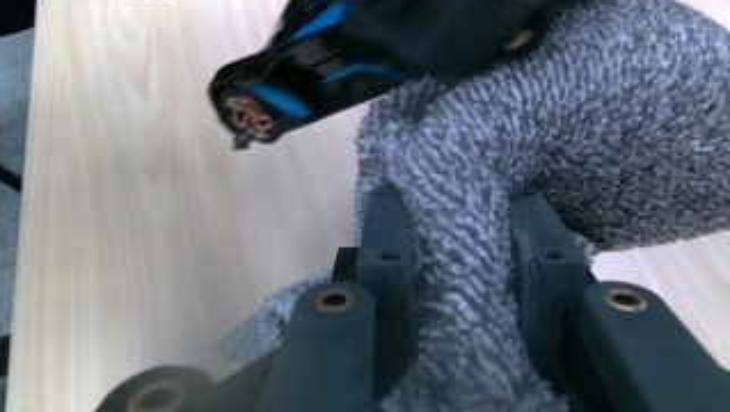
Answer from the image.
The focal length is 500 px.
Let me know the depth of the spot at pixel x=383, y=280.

0.076 metres

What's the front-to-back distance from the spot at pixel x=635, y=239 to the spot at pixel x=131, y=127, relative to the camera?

0.186 metres

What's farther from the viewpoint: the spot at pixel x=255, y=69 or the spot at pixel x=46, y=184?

The spot at pixel x=46, y=184

